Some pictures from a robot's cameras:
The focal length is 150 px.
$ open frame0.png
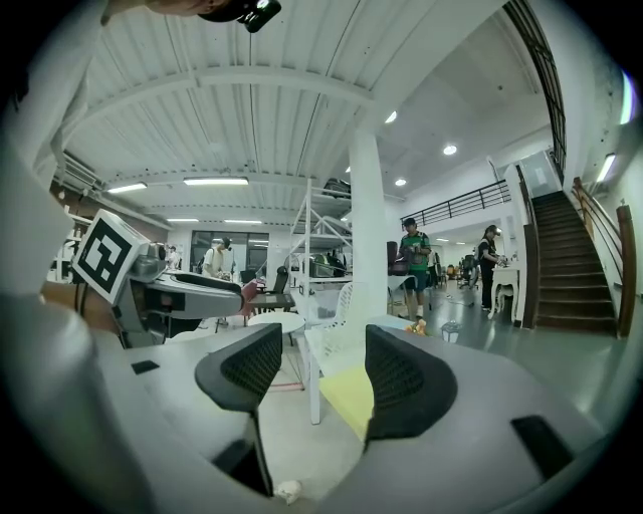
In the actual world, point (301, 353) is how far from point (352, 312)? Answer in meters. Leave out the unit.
1.31
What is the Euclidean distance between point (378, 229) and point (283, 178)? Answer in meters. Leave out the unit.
2.29
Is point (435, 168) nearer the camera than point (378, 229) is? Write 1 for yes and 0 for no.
0
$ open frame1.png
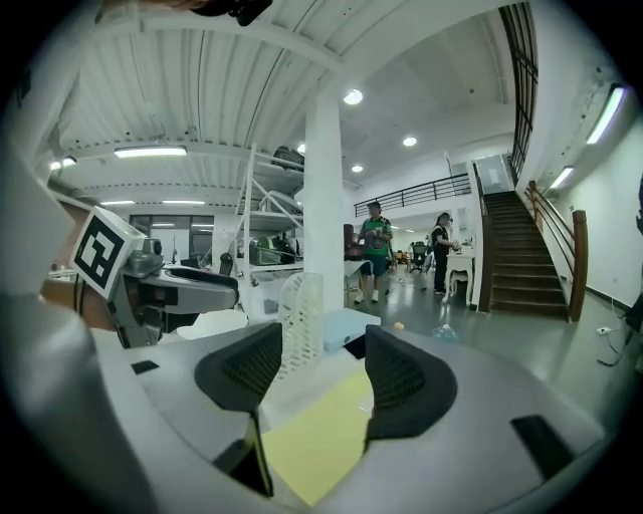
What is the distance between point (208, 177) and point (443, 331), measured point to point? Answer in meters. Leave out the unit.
4.54
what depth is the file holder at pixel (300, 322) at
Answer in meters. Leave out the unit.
0.42
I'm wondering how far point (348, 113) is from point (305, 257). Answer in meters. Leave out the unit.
5.25
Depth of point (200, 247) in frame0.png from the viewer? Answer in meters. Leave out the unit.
5.11
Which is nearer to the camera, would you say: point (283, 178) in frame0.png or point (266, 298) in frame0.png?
point (266, 298) in frame0.png
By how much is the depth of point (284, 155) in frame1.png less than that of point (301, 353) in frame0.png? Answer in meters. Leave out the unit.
0.33
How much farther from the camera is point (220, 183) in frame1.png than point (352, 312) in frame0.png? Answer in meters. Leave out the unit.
2.72
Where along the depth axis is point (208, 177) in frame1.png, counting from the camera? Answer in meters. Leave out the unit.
2.96
